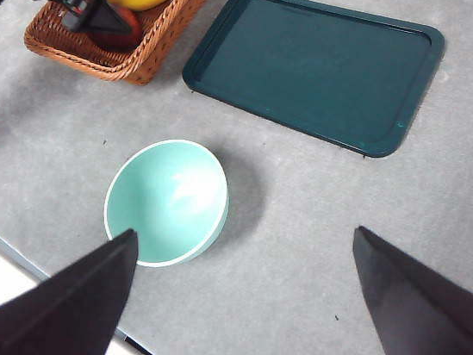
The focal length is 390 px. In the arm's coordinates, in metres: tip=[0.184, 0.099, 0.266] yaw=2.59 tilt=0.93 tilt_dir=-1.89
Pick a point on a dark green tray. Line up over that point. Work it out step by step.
Dark green tray: at (316, 66)
Spot straight below the gripper: (327, 322)
Error right in the picture ≈ 0.015 m, after correcting for the viewing angle (in raw pixels, the point is left of the landing spot)
Error up in the picture ≈ 0.262 m
Picture right, in the arm's axes = (cos(yaw), sin(yaw)) = (cos(2.59), sin(2.59)) = (-0.852, 0.524)
Picture up, in the arm's axes = (-sin(yaw), cos(yaw)) = (-0.524, -0.852)
Move = error right × picture right + error up × picture up = 0.015 × (-0.852, 0.524) + 0.262 × (-0.524, -0.852) = (-0.150, -0.215) m
Target = tip + move = (0.184, 0.099) + (-0.150, -0.215) = (0.034, -0.116) m
Length of the move = √((-0.150)² + (-0.215)²) = 0.262 m
Lined up before moving (within 0.02 m)? 0.262 ≥ 0.02, so no
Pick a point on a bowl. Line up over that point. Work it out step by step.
Bowl: at (167, 199)
Spot straight below the gripper: (327, 322)
Error right in the picture ≈ -0.153 m
Error up in the picture ≈ 0.119 m
Picture right, in the arm's axes = (cos(yaw), sin(yaw)) = (cos(2.59), sin(2.59)) = (-0.852, 0.524)
Picture up, in the arm's axes = (-sin(yaw), cos(yaw)) = (-0.524, -0.852)
Move = error right × picture right + error up × picture up = -0.153 × (-0.852, 0.524) + 0.119 × (-0.524, -0.852) = (0.068, -0.182) m
Target = tip + move = (0.184, 0.099) + (0.068, -0.182) = (0.252, -0.083) m
Length of the move = √(0.068² + (-0.182)²) = 0.194 m
Lined up before moving (within 0.02 m)? 0.194 ≥ 0.02, so no
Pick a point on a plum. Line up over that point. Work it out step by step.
Plum: at (121, 39)
Spot straight below the gripper: (327, 322)
Error right in the picture ≈ -0.221 m
Error up in the picture ≈ 0.328 m
Picture right, in the arm's axes = (cos(yaw), sin(yaw)) = (cos(2.59), sin(2.59)) = (-0.852, 0.524)
Picture up, in the arm's axes = (-sin(yaw), cos(yaw)) = (-0.524, -0.852)
Move = error right × picture right + error up × picture up = -0.221 × (-0.852, 0.524) + 0.328 × (-0.524, -0.852) = (0.016, -0.395) m
Target = tip + move = (0.184, 0.099) + (0.016, -0.395) = (0.200, -0.296) m
Length of the move = √(0.016² + (-0.395)²) = 0.395 m
Lined up before moving (within 0.02 m)? 0.395 ≥ 0.02, so no
